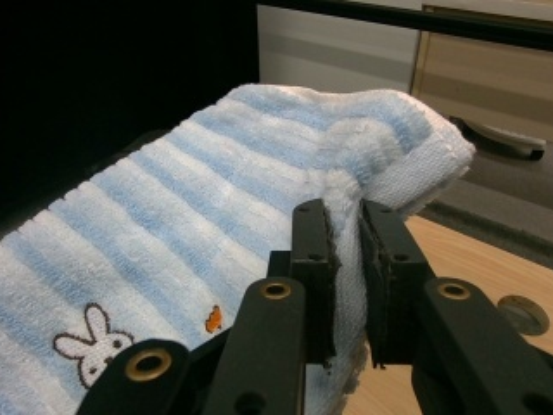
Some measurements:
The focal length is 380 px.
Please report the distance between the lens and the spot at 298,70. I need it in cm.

around 158.6 cm

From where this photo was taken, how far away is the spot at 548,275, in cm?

around 39.6 cm

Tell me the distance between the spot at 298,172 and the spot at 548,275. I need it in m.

around 0.397 m

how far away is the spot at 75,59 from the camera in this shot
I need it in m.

around 1.308 m

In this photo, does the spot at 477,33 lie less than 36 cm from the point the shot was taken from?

no

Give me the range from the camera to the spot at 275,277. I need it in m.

around 0.075 m

